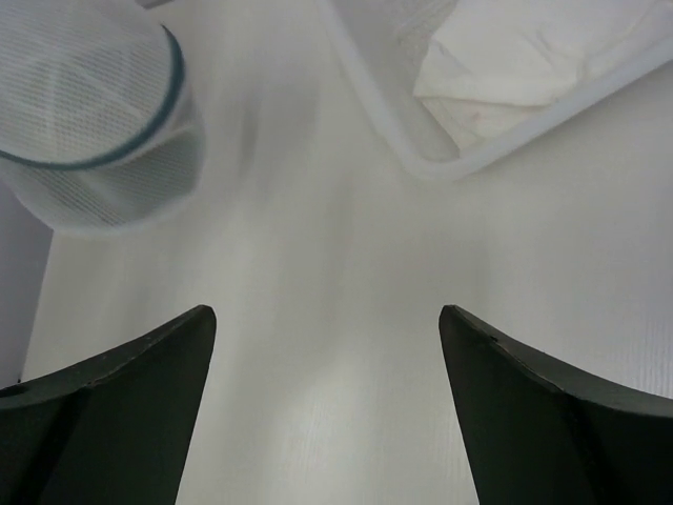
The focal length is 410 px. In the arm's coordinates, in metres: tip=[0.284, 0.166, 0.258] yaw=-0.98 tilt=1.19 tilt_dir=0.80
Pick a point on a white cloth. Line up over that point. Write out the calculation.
White cloth: pixel (503, 58)
Where the gripper would land: (458, 343)
Error right in the picture ≈ 0.066 m
Error up in the picture ≈ 0.212 m
Picture right, in the arm's axes = (cos(yaw), sin(yaw)) = (cos(-0.98), sin(-0.98)) = (0.557, -0.830)
Picture up, in the arm's axes = (-sin(yaw), cos(yaw)) = (0.830, 0.557)
Move = error right · picture right + error up · picture up = 0.066 · (0.557, -0.830) + 0.212 · (0.830, 0.557) = (0.213, 0.063) m
New position = tip + move = (0.284, 0.166) + (0.213, 0.063) = (0.497, 0.229) m
Length of the move = √(0.213² + 0.063²) = 0.222 m
Lined up already (within 0.02 m)? 0.222 ≥ 0.02, so no
